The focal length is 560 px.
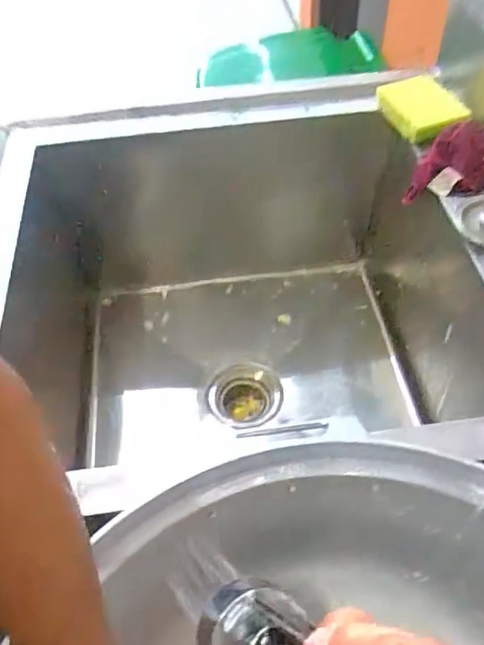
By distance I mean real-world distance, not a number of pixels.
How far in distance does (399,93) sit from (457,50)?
9.9 centimetres

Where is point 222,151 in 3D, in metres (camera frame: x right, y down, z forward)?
(-0.029, -0.251, 0.840)

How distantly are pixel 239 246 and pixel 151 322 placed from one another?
0.20m

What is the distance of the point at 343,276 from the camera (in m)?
1.01

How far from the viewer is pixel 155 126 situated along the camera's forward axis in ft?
2.71

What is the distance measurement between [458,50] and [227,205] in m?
0.40

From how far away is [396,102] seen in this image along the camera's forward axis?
78.5 centimetres

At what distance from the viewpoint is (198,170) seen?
860mm

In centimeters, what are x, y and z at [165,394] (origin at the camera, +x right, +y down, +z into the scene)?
(-12.3, 11.5, 89.7)

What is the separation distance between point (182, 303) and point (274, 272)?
0.17 m

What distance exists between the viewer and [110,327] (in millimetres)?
977

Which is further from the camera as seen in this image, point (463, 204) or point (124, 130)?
point (124, 130)

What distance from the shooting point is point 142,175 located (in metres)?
0.85

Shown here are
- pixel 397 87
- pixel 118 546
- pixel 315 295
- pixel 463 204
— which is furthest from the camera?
pixel 315 295

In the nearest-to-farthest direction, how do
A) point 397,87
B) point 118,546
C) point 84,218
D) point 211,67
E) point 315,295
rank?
1. point 118,546
2. point 397,87
3. point 84,218
4. point 315,295
5. point 211,67

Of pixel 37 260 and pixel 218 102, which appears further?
pixel 37 260

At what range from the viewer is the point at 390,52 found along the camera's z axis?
1.34m

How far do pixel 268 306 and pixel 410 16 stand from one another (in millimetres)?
754

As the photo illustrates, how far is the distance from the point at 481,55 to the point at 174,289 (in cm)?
58.9

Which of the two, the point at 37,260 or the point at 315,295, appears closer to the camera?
the point at 37,260

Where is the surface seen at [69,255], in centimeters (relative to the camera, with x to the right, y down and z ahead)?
(-27.6, -10.6, 91.1)

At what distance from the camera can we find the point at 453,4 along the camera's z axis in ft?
2.46

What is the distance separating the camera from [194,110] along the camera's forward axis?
81.2 centimetres
